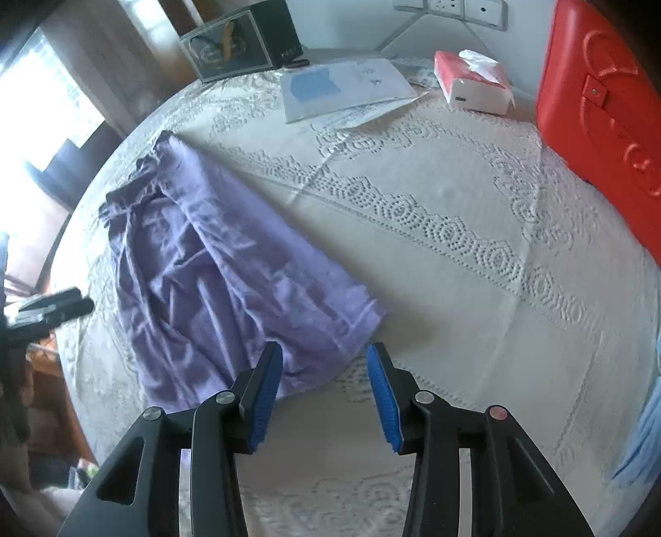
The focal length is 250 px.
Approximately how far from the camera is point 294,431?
16.9 centimetres

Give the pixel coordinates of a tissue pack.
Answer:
[476,83]

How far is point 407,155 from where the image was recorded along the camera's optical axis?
0.243 m

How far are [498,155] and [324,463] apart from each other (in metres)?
0.354

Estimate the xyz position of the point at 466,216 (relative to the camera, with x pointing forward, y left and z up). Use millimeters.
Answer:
(204, -129, 59)

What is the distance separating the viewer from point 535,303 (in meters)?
0.162

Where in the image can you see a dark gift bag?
(239, 42)

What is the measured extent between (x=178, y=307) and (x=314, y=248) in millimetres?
140

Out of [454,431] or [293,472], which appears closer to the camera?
[454,431]

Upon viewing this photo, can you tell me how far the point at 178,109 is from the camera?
18.77 inches

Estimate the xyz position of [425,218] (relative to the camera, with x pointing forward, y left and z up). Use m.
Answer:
(0.212, -0.089, 0.055)

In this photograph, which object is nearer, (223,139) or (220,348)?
(220,348)

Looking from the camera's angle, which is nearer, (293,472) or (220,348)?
(293,472)

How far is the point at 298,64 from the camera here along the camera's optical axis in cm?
40.3

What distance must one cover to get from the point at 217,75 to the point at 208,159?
1.308 ft

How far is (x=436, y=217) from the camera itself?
0.688 ft

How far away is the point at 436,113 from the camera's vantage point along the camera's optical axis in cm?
26.4

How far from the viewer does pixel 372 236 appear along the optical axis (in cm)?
21.7

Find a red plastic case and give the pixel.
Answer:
(603,119)

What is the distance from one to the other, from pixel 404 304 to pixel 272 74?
547 mm
